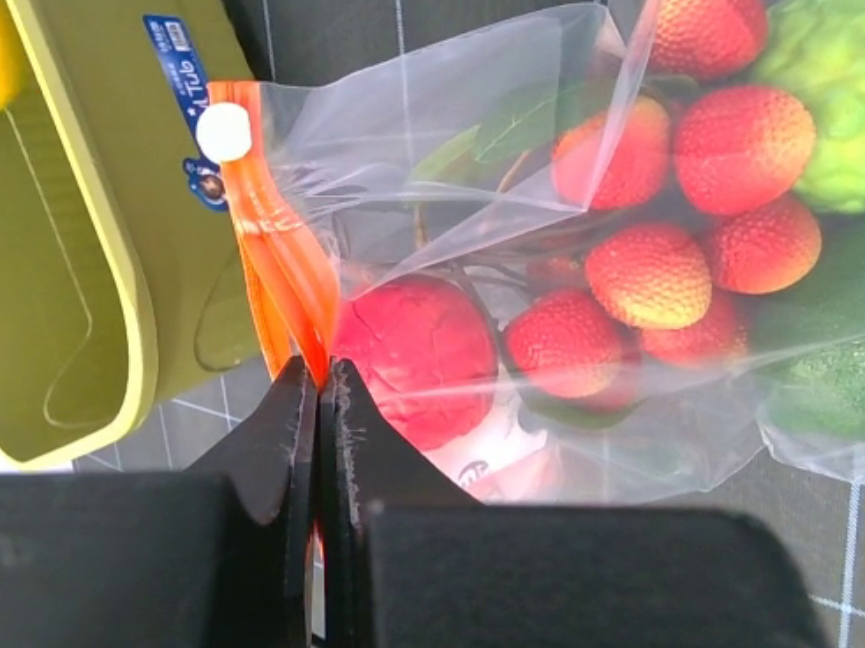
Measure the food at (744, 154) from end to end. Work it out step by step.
Real size ≈ 4.7 cm
Opposite edges: (744, 87), (744, 210)
Apparent size = 210 - 87 = 123 px
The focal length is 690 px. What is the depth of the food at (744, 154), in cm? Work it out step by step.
Depth = focal length · real size / apparent size = 690 · 4.7 / 123 = 26.4 cm
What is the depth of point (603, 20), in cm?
30.4
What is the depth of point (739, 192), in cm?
26.2
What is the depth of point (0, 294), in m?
0.526
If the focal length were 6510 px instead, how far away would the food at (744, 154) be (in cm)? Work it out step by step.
Depth = focal length · real size / apparent size = 6510 · 4.7 / 123 = 248.8 cm
